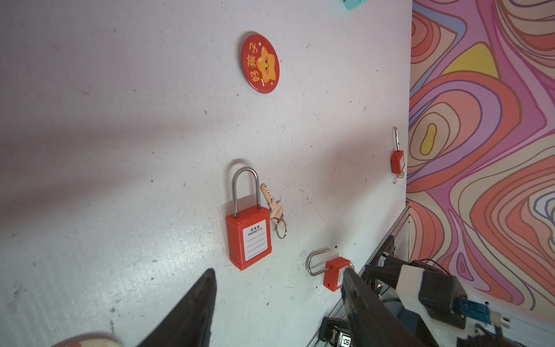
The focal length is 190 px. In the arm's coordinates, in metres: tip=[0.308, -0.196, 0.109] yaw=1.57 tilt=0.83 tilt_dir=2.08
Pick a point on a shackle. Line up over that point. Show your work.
Shackle: at (243, 169)
Going straight down, the gripper lands at: (196, 226)
Gap right in the picture ~ 0.041 m
Gap up in the picture ~ 0.044 m
Picture right, in the arm's axes = (cos(yaw), sin(yaw)) = (cos(1.57), sin(1.57)) = (0.001, 1.000)
Picture up, in the arm's axes = (-sin(yaw), cos(yaw)) = (-1.000, 0.001)
Move = gap right * picture right + gap up * picture up = 0.041 * (0.001, 1.000) + 0.044 * (-1.000, 0.001) = (-0.044, 0.041) m
New position = tip + move = (0.308, -0.196) + (-0.044, 0.041) = (0.264, -0.155) m
Length of the move = sqrt((-0.044)**2 + 0.041**2) = 0.060 m
Lined up to begin with (within 0.02 m)? 0.060 >= 0.02, so no
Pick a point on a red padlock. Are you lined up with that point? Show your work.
Red padlock: at (336, 265)
Going straight down, the gripper lands at: (196, 226)
Gap right in the picture ~ 0.213 m
Gap up in the picture ~ -0.113 m
Picture right, in the arm's axes = (cos(yaw), sin(yaw)) = (cos(1.57), sin(1.57)) = (0.001, 1.000)
Picture up, in the arm's axes = (-sin(yaw), cos(yaw)) = (-1.000, 0.001)
Move = gap right * picture right + gap up * picture up = 0.213 * (0.001, 1.000) + (-0.113) * (-1.000, 0.001) = (0.113, 0.213) m
New position = tip + move = (0.308, -0.196) + (0.113, 0.213) = (0.421, 0.017) m
Length of the move = sqrt(0.113**2 + 0.213**2) = 0.241 m
Lined up (within 0.02 m)? 0.241 >= 0.02, so no
